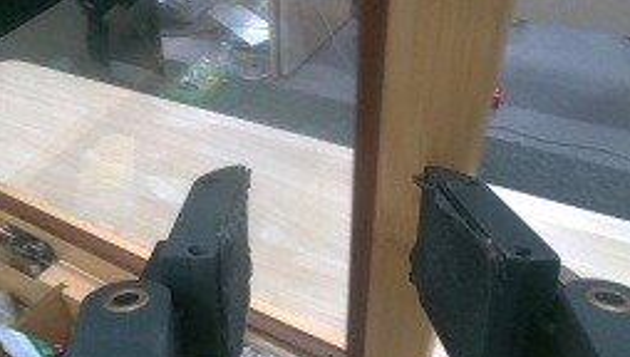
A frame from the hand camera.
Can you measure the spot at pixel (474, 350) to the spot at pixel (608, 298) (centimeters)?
Roughly 2.0 centimeters.
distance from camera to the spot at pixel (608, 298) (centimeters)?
Roughly 7.1 centimeters.
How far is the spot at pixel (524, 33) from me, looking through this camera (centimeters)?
Roughly 211.7 centimeters.
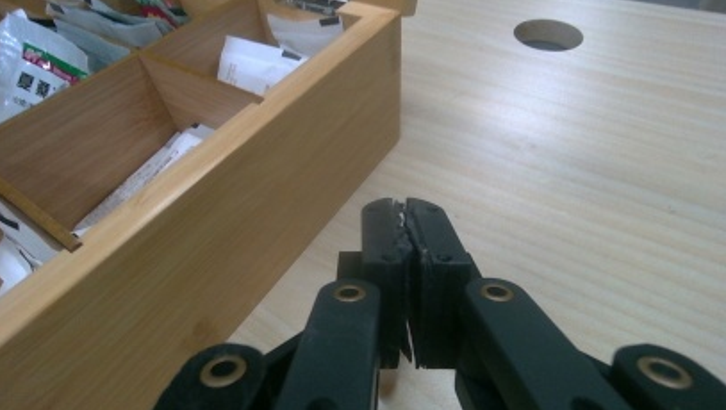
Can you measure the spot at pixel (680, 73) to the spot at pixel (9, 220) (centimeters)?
Roughly 35.8 centimeters.
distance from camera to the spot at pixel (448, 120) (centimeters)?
Roughly 23.6 centimeters.
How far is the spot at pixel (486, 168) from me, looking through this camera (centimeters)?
Roughly 20.9 centimeters.
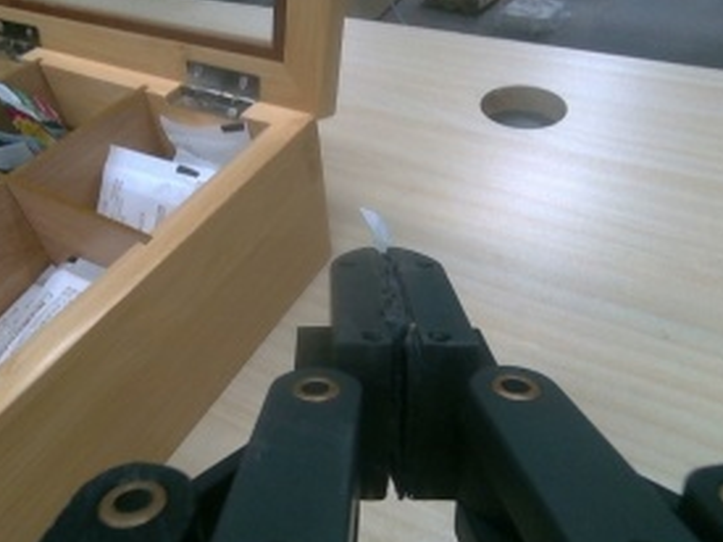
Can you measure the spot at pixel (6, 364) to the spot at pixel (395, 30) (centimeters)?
Roughly 37.2 centimeters.
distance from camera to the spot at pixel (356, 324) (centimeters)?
Roughly 8.5 centimeters.
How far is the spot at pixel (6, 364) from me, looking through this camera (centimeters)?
Roughly 13.7 centimeters.
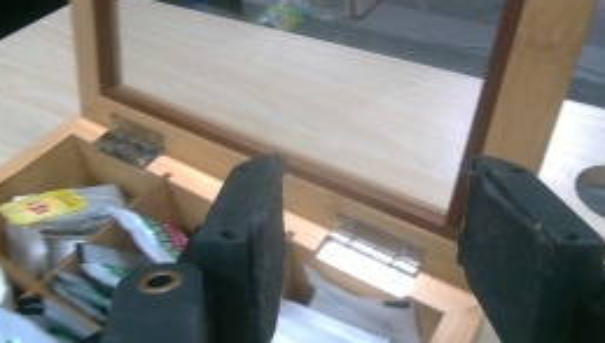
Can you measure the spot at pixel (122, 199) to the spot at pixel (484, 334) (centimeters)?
Roughly 19.2 centimeters.
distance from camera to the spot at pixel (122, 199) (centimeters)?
Roughly 26.0 centimeters.
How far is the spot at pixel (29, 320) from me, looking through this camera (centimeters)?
Roughly 18.3 centimeters.
